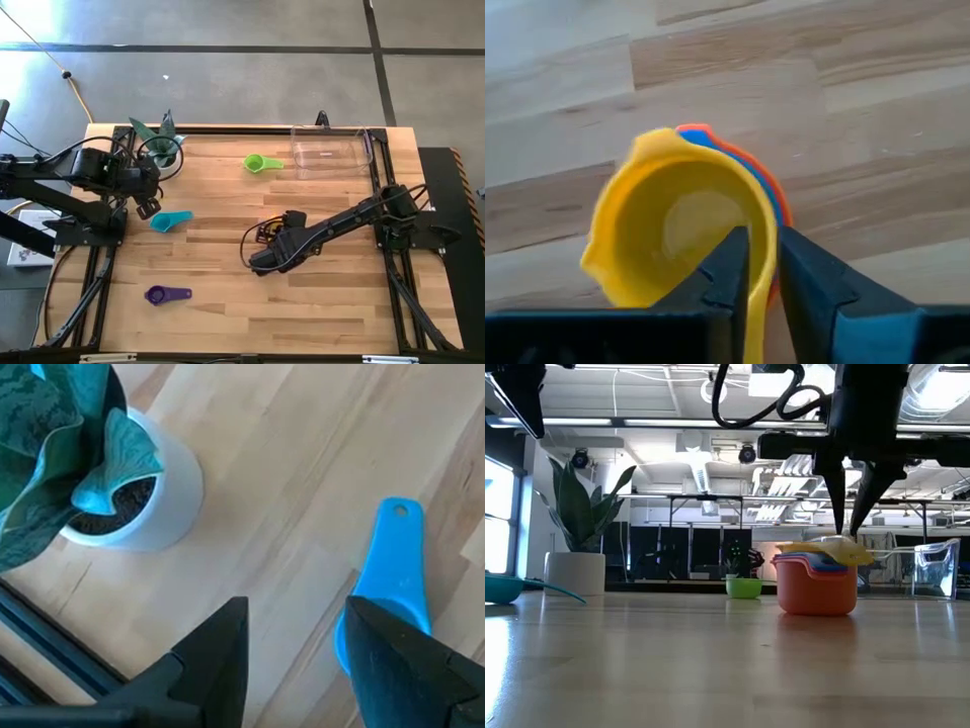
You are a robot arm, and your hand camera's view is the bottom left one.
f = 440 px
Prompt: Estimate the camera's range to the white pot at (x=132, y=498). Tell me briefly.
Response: The distance between the lens and the white pot at (x=132, y=498) is 29.0 centimetres.

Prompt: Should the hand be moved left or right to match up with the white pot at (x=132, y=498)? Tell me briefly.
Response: In this image, the white pot at (x=132, y=498) sits on the gripper's left.

